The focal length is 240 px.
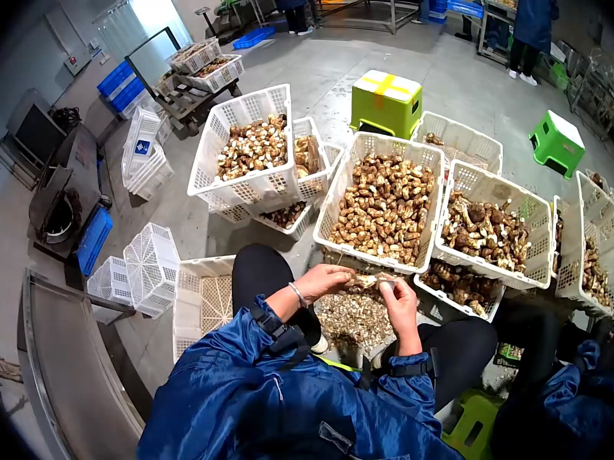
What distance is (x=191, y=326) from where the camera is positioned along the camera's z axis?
0.96 metres

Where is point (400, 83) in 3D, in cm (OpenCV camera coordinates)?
(50.6, -80.6, 102.7)

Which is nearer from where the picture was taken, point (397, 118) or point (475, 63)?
point (397, 118)

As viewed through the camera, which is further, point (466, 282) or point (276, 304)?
point (466, 282)

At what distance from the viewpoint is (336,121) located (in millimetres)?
1421

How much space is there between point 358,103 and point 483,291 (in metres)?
1.14

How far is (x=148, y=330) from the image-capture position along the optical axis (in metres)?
1.14

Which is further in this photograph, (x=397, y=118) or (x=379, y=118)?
(x=379, y=118)

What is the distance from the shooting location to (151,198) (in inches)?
63.43

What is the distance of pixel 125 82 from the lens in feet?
10.99

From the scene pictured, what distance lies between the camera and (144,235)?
1200 mm

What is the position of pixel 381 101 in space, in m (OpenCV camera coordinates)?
(0.391, -0.681, 1.059)

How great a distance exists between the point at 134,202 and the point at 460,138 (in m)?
2.51

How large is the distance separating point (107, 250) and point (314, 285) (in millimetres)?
2381

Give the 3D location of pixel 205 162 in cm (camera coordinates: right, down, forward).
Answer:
(-38.3, -25.3, 79.6)

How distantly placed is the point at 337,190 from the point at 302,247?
360mm

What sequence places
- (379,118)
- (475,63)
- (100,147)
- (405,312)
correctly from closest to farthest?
(405,312) < (379,118) < (475,63) < (100,147)

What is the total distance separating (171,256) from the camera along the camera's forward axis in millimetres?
1244

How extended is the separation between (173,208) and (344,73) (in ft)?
6.07

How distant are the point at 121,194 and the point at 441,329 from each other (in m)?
2.90

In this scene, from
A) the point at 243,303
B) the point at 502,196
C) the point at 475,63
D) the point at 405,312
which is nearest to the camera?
the point at 405,312

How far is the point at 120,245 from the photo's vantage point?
5.402 ft

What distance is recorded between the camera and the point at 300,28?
2.90 m
